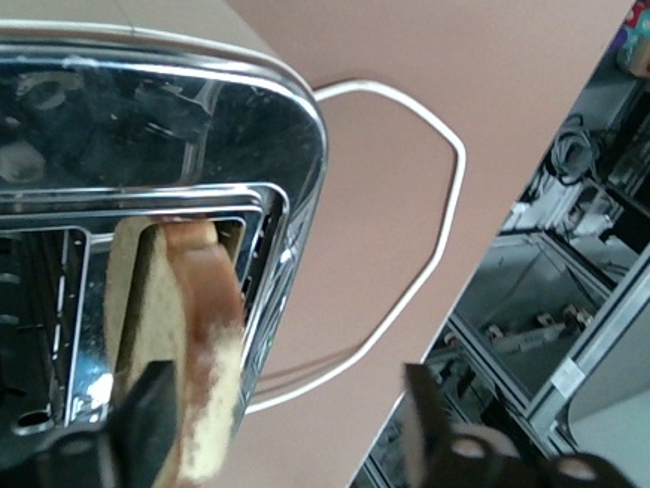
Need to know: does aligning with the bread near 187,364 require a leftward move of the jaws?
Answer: yes
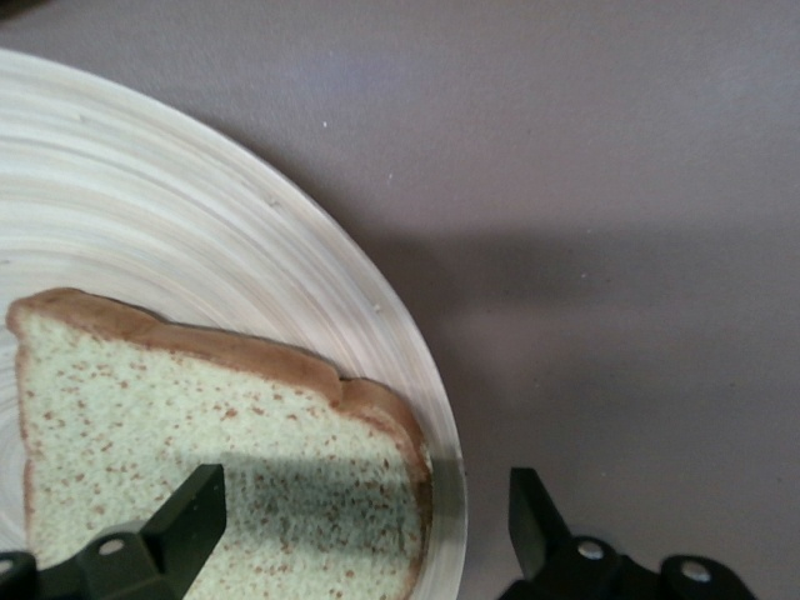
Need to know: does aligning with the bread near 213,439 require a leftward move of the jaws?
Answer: yes
